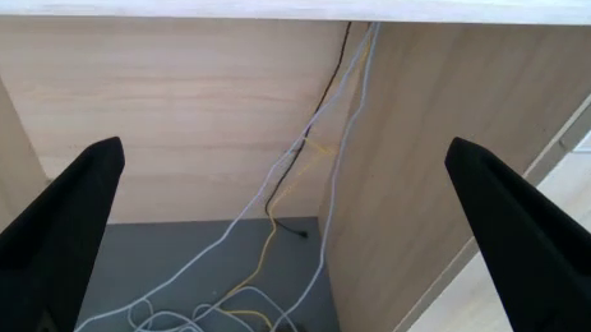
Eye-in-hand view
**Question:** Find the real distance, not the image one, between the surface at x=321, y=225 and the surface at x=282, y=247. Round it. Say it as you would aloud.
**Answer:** thirteen centimetres

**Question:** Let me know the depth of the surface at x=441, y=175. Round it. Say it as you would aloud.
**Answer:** sixty-four centimetres

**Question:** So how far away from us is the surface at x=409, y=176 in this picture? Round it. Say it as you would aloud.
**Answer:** seventy-four centimetres

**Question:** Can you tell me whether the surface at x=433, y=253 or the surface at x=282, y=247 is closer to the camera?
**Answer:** the surface at x=433, y=253

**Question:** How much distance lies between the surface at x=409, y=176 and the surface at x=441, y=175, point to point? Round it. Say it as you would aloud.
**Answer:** ten centimetres

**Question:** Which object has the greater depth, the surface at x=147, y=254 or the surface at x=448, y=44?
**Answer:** the surface at x=147, y=254

